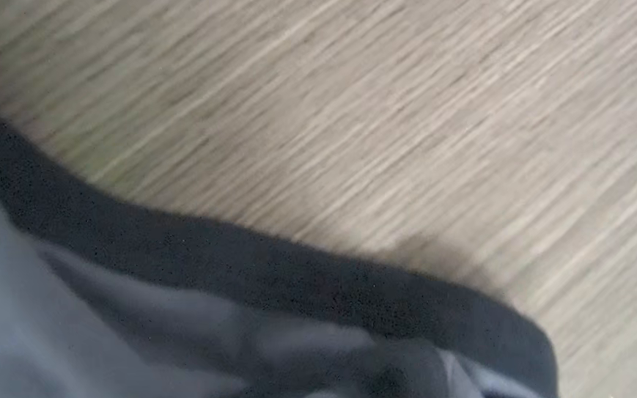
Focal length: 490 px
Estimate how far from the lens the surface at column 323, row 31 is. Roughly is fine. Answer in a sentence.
The surface at column 323, row 31 is at a depth of 0.11 m.
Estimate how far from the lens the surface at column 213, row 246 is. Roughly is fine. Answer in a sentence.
The surface at column 213, row 246 is at a depth of 0.11 m.
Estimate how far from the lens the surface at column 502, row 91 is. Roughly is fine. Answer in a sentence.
The surface at column 502, row 91 is at a depth of 0.12 m.
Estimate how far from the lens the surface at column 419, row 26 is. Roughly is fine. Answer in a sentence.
The surface at column 419, row 26 is at a depth of 0.11 m.
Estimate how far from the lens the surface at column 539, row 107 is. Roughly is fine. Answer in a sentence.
The surface at column 539, row 107 is at a depth of 0.12 m.
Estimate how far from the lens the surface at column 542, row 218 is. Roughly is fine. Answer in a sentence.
The surface at column 542, row 218 is at a depth of 0.13 m.
